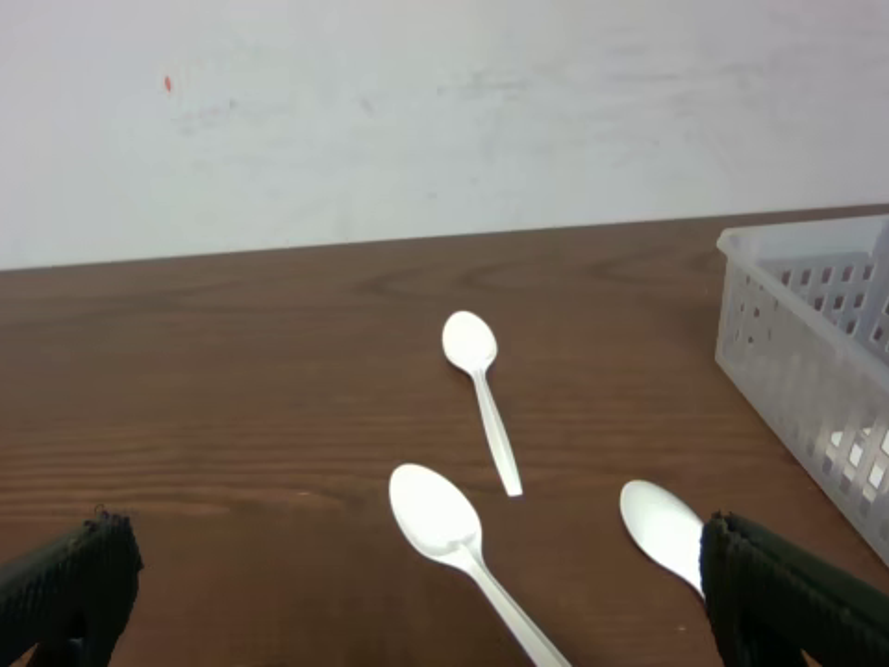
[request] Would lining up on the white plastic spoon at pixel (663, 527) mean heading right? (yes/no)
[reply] yes
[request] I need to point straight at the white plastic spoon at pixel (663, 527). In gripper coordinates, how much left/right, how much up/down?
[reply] right 12.2 centimeters and down 13.7 centimeters
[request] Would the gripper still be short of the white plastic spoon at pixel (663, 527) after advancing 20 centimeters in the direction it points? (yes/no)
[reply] no
